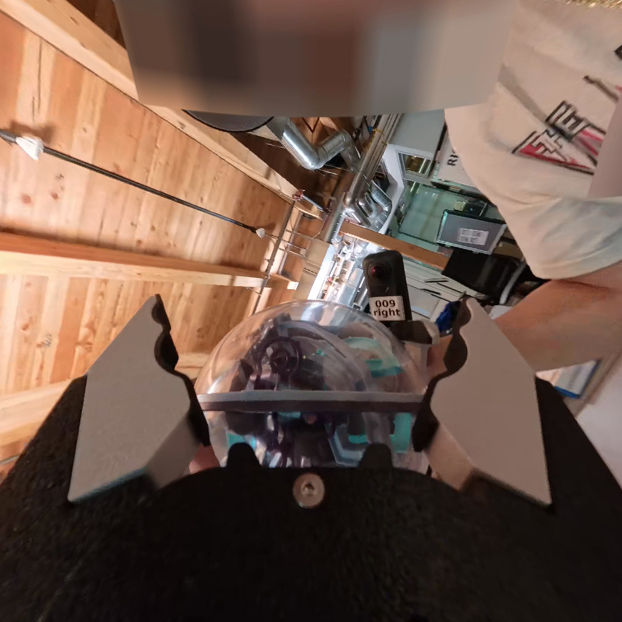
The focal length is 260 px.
[INFO] the spot at (12,362) z-depth: 6.4 feet
[INFO] the spot at (403,131) depth value: 11.8 feet
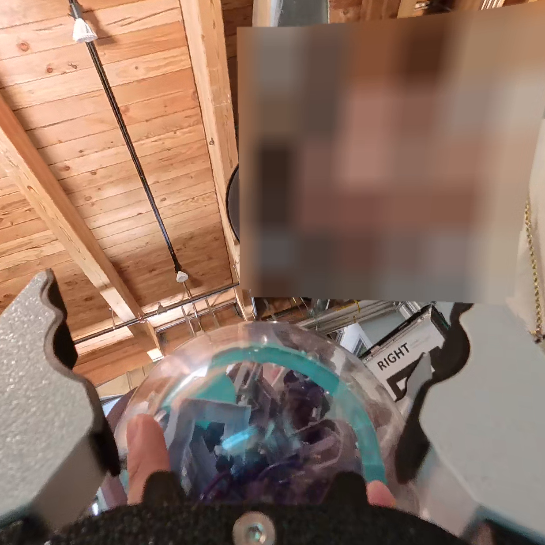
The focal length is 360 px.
[INFO] the spot at (42,114) z-depth: 7.2 feet
[INFO] the spot at (22,334) depth value: 0.3 feet
